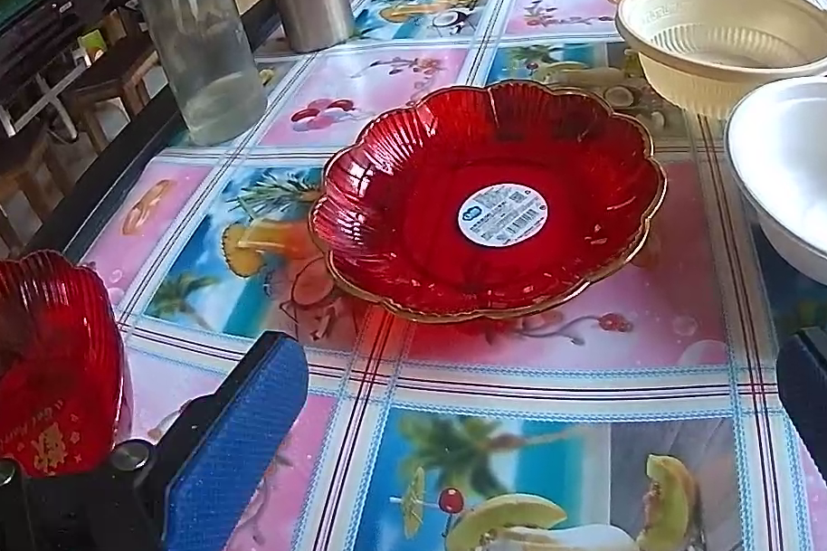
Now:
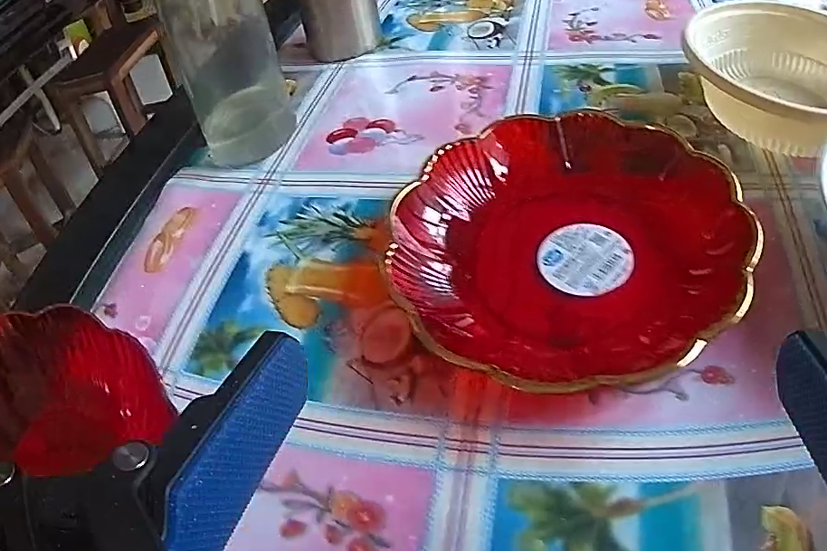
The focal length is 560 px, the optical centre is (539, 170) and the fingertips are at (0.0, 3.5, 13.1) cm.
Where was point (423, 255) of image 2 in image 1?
[343, 205]
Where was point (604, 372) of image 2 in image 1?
[495, 309]
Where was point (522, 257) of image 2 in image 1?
[445, 213]
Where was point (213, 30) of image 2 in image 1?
[193, 23]
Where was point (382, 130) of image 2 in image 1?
[341, 109]
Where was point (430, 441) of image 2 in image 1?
[337, 372]
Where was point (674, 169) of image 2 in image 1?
[593, 131]
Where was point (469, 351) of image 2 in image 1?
[377, 290]
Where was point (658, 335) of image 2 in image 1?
[557, 280]
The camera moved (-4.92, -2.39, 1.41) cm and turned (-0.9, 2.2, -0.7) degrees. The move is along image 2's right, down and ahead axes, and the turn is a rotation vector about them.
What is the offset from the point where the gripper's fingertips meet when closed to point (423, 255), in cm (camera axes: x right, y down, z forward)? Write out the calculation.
In image 1: (343, 205)
Lens distortion: small
With the camera's turn undone = (343, 205) rotated by (0.9, -2.2, 0.7) degrees = (318, 194)
Parallax in x = 318 - 423 = -105 px
Pixels from centre = 318 - 539 = -221 px
Depth = (focal length * move right - pixels from centre * move ahead) / parallax = (560 * (-4.92) - (-221) * 1.41) / (-105) = (-2755.2 - (-311.61)) / (-105) = -2443.59 / (-105) = 23.3 cm
Right of the camera: about -5.0 cm
Down from the camera: about 3.6 cm
Offset = (right, down, depth) - fingertips = (-5.0, 3.6, 23.3) - (0.0, 3.5, 13.1) = (-5.0, 0.1, 10.2) cm
Would closing now pinch that exact spot? no
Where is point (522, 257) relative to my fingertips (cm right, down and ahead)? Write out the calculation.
In image 1: (445, 213)
Lens distortion: small
With the camera's turn undone = (445, 213) rotated by (0.9, -2.2, 0.7) degrees = (422, 203)
Parallax in x = 422 - 522 = -100 px
Pixels from centre = 422 - 539 = -117 px
Depth = (focal length * move right - pixels from centre * move ahead) / parallax = (560 * (-4.92) - (-117) * 1.41) / (-100) = (-2755.2 - (-164.97)) / (-100) = -2590.23 / (-100) = 25.9 cm
Right of the camera = (x - centre x) * depth / focal length = (522 - 539) * 25.9 / 560 = -0.8 cm
Down from the camera = (y - centre y) * depth / focal length = (257 - 170) * 25.9 / 560 = 4.0 cm
Offset = (right, down, depth) - fingertips = (-0.8, 4.0, 25.9) - (0.0, 3.5, 13.1) = (-0.8, 0.5, 12.8) cm
Would closing now pinch that exact spot? no
